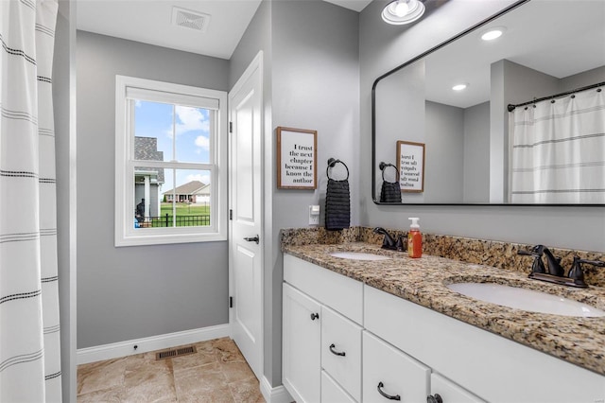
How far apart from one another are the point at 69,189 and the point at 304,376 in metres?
1.36

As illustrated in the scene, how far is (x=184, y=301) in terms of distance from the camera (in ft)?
8.50

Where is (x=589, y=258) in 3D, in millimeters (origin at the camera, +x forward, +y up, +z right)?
(1006, -189, 946)

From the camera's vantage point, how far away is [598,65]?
1004mm

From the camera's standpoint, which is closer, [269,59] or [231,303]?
[269,59]

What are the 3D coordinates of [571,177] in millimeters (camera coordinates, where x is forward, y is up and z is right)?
(1067, 84, 941)

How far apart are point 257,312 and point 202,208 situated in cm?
114

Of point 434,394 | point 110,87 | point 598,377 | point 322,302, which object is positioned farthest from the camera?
point 110,87

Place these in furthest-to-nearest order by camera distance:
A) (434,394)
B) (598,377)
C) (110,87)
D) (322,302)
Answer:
(110,87)
(322,302)
(434,394)
(598,377)

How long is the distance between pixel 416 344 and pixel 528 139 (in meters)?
0.89

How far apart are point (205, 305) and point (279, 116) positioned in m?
1.79

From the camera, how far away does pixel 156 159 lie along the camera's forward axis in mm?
2566

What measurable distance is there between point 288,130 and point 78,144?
162cm

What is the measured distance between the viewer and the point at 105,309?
2342 mm

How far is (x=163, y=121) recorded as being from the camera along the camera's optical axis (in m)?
2.60

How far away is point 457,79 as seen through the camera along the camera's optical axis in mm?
1470

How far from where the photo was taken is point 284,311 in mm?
1813

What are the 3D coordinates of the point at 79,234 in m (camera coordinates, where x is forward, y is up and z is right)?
(2.26, -0.24, -1.65)

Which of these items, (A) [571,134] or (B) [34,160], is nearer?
(B) [34,160]

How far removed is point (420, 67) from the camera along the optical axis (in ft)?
5.45

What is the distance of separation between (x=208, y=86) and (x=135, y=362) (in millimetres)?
2292

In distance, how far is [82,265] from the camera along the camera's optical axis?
2.27 m

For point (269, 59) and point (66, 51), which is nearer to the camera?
point (66, 51)
